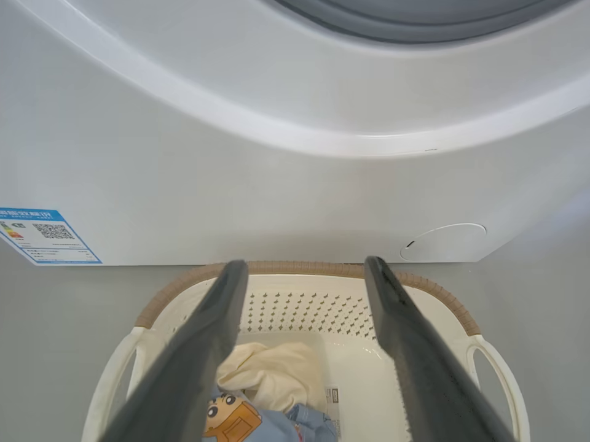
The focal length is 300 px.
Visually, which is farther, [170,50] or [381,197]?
[381,197]

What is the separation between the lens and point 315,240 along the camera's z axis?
1.158ft

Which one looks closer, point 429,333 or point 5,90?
point 429,333

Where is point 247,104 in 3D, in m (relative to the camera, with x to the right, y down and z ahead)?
(-0.032, -0.080, 0.208)

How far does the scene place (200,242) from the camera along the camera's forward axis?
12.94 inches

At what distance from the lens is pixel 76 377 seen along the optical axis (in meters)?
0.31

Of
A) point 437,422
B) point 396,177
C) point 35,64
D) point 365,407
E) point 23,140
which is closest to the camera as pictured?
point 437,422

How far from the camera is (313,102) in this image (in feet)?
0.70

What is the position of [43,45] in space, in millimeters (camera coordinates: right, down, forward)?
(-123, -86, 146)

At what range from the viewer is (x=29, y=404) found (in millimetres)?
295

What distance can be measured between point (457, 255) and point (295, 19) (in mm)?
409

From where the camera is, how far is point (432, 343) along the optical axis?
0.07m

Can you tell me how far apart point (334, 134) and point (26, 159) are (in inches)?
8.49

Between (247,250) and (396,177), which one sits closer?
(396,177)

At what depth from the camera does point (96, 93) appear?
17.1cm

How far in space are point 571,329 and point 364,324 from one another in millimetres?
378

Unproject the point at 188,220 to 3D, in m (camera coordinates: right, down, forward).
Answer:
(-0.100, -0.001, 0.291)

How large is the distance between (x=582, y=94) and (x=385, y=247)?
0.824ft

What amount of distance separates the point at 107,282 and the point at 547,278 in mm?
676

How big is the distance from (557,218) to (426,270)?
1.245 ft

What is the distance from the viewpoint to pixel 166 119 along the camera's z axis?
0.19 metres

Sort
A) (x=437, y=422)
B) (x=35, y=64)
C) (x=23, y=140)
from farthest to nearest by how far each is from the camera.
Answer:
(x=23, y=140), (x=35, y=64), (x=437, y=422)

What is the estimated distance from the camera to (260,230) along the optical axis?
0.32m
